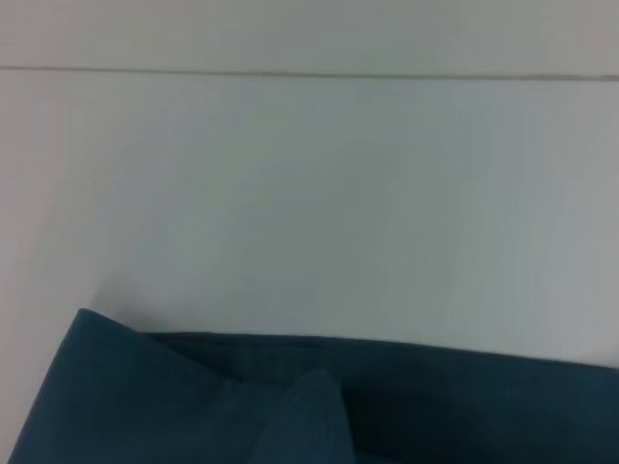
Would the surface at (267, 379) be farther from the viewpoint than the surface at (583, 393)?
yep

Looking at this photo, is the surface at (80, 282) or the surface at (599, 428) farther from where the picture was taken?
the surface at (80, 282)

Report the depth value at the surface at (84, 28).
approximately 18.9 inches

